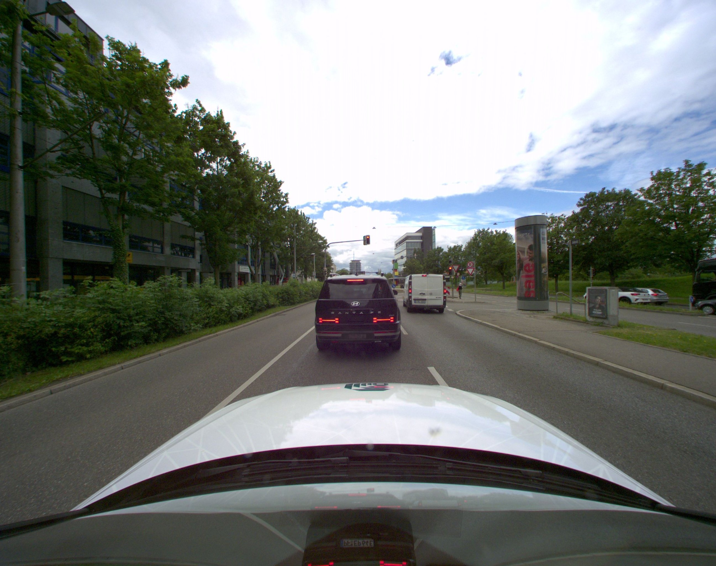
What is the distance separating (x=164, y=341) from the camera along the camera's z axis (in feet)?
24.7

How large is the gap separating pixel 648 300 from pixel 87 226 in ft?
126

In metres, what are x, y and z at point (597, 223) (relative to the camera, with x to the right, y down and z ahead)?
(28.12, -6.92, 32.21)

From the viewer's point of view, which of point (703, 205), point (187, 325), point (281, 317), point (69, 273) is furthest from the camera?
point (703, 205)

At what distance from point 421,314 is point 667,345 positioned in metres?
7.94

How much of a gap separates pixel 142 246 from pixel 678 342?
2616cm

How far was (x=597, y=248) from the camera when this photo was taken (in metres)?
31.7

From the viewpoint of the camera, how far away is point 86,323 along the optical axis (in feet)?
17.8

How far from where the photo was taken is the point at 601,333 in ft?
23.4

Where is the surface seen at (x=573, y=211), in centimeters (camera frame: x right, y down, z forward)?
(2740, -905, 3488)

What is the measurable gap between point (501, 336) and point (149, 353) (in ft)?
29.0

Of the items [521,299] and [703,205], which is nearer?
[521,299]

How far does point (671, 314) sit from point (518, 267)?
1140 cm

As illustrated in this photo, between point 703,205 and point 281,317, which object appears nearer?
point 281,317

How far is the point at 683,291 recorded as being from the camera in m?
28.0

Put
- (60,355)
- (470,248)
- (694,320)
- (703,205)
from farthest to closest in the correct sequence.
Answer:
1. (470,248)
2. (703,205)
3. (694,320)
4. (60,355)

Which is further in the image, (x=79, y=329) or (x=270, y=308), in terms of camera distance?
(x=270, y=308)

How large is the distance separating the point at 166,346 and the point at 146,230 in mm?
16890

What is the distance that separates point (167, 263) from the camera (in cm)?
2100

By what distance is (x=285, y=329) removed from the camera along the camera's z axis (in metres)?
9.43

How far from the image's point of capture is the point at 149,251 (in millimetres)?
19676

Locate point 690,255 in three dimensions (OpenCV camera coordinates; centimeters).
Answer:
(2732, -213, 2235)

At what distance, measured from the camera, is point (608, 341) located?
613 centimetres
